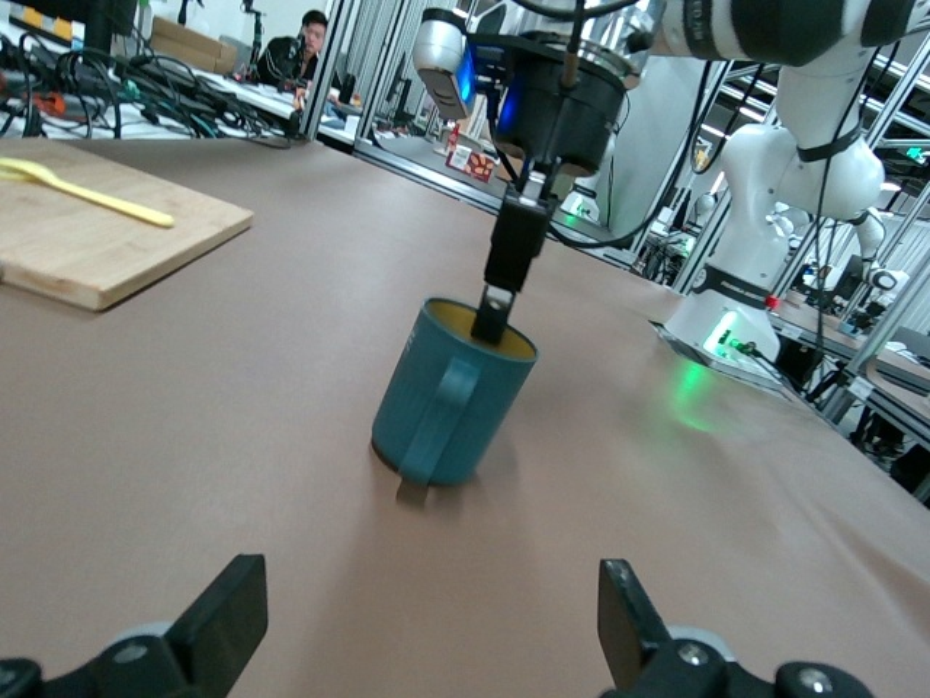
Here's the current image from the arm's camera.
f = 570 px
The width across the cup seen at (452,394) works out to 0.072 m.
